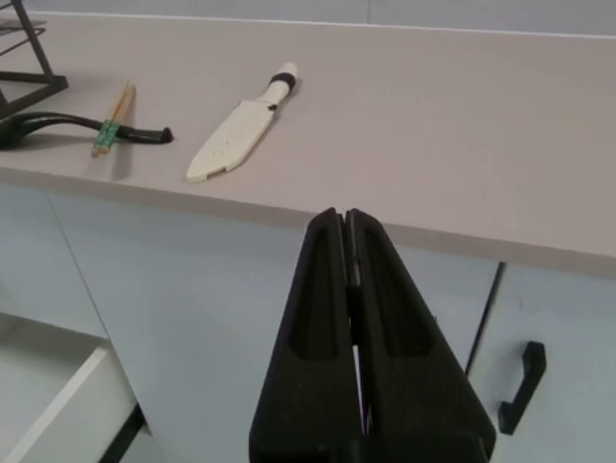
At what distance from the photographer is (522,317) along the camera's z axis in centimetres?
33.2

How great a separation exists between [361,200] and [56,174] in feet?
0.83

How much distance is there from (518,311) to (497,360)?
2.44 inches

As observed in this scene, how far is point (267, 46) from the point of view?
66.5 centimetres

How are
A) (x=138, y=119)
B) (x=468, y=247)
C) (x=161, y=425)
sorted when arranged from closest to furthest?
1. (x=468, y=247)
2. (x=138, y=119)
3. (x=161, y=425)

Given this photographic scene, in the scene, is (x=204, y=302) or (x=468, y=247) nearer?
(x=468, y=247)

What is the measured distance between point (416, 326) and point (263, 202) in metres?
0.25

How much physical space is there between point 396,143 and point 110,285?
12.62 inches

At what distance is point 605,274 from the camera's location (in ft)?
0.93

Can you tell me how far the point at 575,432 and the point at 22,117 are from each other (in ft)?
1.89

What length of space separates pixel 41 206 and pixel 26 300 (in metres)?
0.18

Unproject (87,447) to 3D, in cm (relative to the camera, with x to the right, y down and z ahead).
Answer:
(-27.6, 27.0, 54.9)

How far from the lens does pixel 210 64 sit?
0.60 meters

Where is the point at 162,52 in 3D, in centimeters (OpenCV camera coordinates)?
(-21.6, -26.4, 65.4)

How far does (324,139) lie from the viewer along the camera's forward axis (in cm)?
41.2

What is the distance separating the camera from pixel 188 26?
2.593 ft

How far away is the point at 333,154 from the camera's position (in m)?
0.39

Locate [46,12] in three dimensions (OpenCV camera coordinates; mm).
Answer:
(-556, -465, 942)

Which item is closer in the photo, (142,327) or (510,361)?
(510,361)

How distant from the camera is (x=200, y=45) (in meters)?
0.68

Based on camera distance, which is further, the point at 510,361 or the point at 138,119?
the point at 138,119

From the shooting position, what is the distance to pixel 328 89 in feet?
1.70

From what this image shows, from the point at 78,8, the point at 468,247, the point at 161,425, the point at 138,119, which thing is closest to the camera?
the point at 468,247
